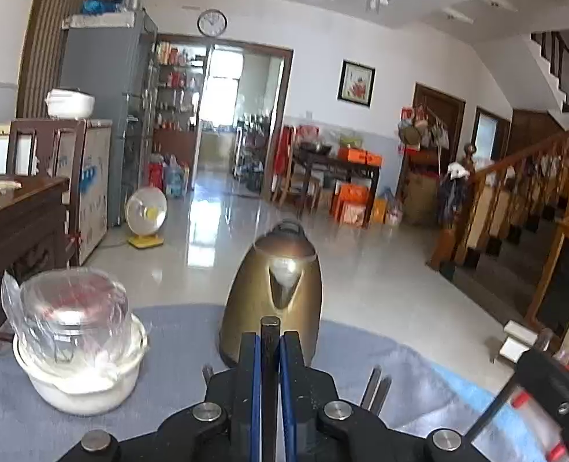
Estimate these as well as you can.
Does point 109,153 appear deeper in the image than point 138,116? (yes/no)
no

What depth would a depth sensor at the camera report for point 292,80?
14.2 ft

Camera-to-point 330,29 range?
13.6 ft

distance point 57,50 and point 109,153
3.4 ft

From the camera's point of view, is point 345,4 or point 36,123 farther away?
point 345,4

